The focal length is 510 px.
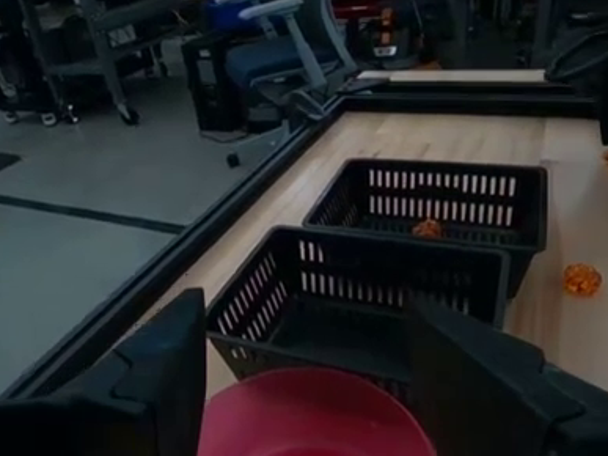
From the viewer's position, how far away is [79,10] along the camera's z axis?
3470 millimetres

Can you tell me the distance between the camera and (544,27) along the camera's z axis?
2313mm

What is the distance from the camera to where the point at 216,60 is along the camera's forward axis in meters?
2.815

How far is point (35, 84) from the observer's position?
3629 mm

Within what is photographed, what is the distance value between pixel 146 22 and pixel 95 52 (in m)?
0.442

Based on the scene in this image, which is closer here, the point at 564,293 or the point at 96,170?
the point at 564,293

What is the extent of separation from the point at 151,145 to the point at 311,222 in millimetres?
2829

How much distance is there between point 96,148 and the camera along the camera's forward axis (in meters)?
3.064

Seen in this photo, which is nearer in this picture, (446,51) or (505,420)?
(505,420)

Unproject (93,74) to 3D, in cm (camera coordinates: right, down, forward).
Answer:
(-155.0, -112.6, 369.1)

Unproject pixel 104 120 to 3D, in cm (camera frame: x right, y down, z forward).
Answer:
(-141.1, -75.9, 354.9)

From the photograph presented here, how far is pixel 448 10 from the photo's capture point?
264.6 cm

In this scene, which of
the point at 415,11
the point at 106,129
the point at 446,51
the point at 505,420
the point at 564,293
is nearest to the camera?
the point at 505,420

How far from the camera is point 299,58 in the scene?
7.129 feet

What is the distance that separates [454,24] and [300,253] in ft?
8.529

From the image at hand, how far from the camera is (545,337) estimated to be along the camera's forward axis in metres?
0.307

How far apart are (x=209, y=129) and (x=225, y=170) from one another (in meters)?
0.647

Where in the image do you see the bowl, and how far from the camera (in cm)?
(311, 442), 25.1 cm
